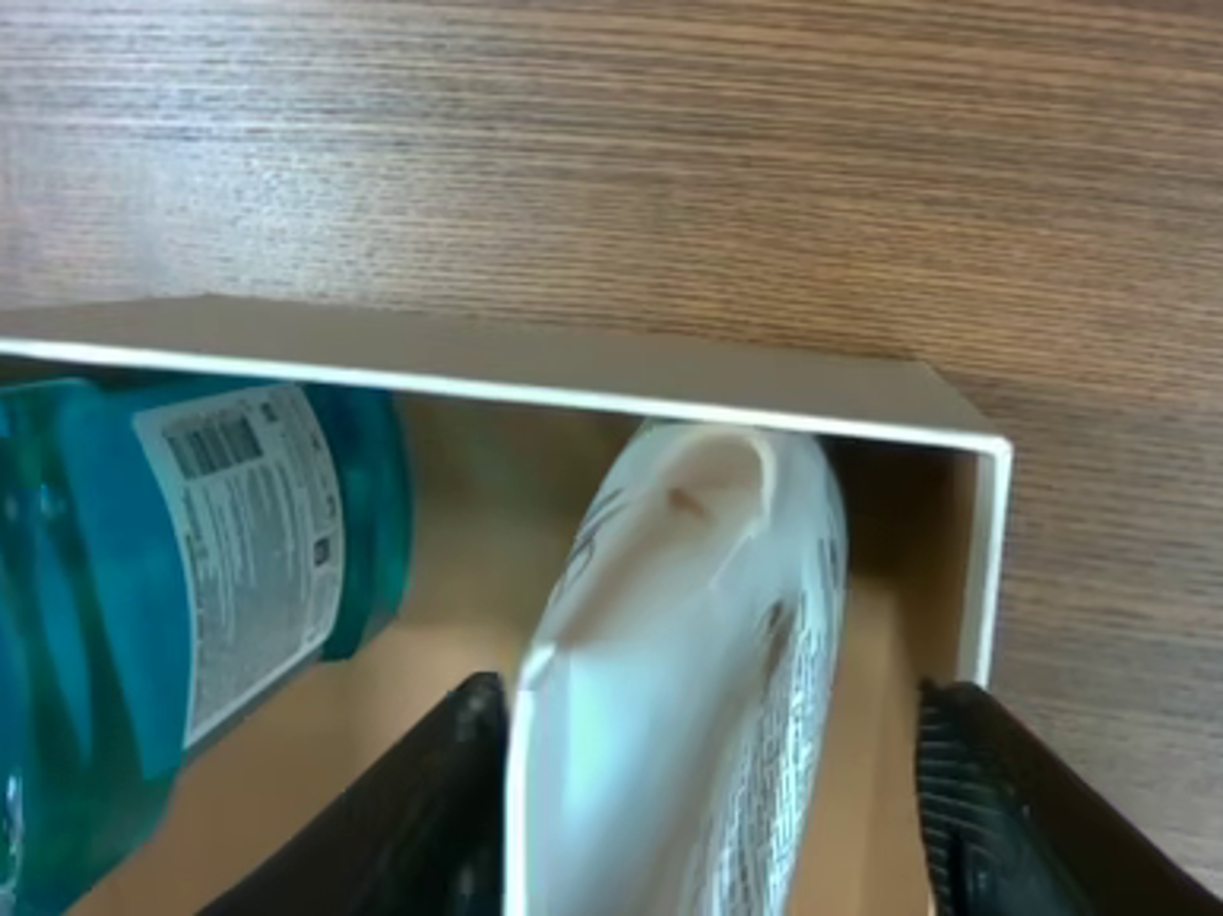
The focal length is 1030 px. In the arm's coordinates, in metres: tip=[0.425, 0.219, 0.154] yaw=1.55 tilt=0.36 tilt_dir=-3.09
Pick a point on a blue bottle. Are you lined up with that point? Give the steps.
Blue bottle: at (87, 556)
Where the gripper would land: (739, 723)
Gap right in the picture ≈ -0.095 m
Gap up in the picture ≈ 0.000 m
Picture right, in the arm's axes = (cos(yaw), sin(yaw)) = (cos(1.55), sin(1.55)) = (0.021, 1.000)
Picture up, in the arm's axes = (-sin(yaw), cos(yaw)) = (-1.000, 0.021)
Move = gap right × picture right + gap up × picture up = -0.095 × (0.021, 1.000) + 0.000 × (-1.000, 0.021) = (-0.002, -0.095) m
Goal = tip + move = (0.425, 0.219) + (-0.002, -0.095) = (0.423, 0.124) m
Length of the move = √((-0.002)² + (-0.095)²) = 0.095 m
Lined up (within 0.02 m)? 0.095 ≥ 0.02, so no
